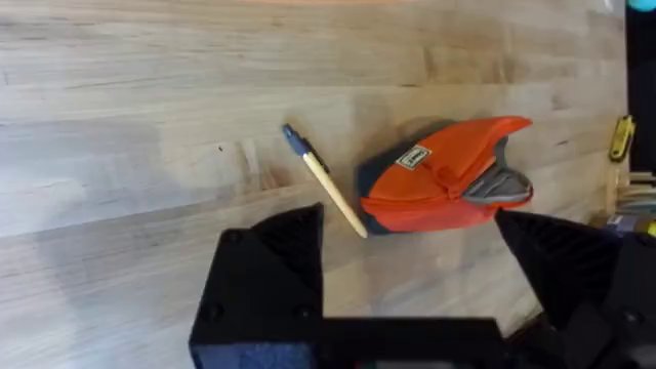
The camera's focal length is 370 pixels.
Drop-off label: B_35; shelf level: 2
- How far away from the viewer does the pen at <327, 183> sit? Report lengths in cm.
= 37
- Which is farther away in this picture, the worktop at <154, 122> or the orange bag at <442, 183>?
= orange bag
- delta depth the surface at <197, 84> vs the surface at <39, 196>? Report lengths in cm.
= 6
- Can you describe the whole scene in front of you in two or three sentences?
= I'm looking down at a light wooden surface with a pen and an orange and dark grey pouch lying on it. Black gripper parts show along the bottom of the view. A few other items, including something yellow and black, are at the right edge.
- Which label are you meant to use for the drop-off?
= B_35
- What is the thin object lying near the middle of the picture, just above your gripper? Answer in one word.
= Pen
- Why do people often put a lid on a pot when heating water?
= A lid keeps the heat in, so the water boils faster.
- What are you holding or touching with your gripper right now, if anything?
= Nothing, the gripper is empty
